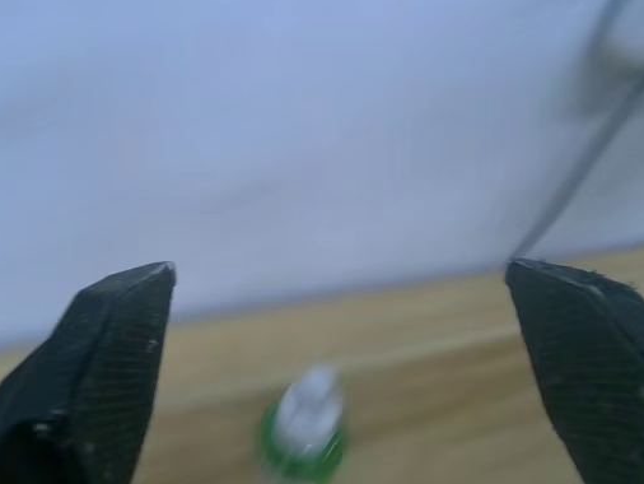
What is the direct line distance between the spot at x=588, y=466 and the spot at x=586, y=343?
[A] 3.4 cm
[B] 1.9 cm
B
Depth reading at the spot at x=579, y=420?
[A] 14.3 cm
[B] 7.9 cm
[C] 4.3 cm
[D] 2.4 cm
B
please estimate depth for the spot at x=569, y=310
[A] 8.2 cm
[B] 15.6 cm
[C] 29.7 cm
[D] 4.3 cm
A
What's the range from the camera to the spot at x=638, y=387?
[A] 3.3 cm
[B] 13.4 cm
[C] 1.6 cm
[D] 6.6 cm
D
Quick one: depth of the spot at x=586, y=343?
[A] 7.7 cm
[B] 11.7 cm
A
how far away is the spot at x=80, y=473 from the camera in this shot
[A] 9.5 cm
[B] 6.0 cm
B
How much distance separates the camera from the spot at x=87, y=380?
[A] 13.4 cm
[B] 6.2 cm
B
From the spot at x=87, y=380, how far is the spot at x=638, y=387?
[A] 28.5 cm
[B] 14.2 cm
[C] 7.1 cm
C
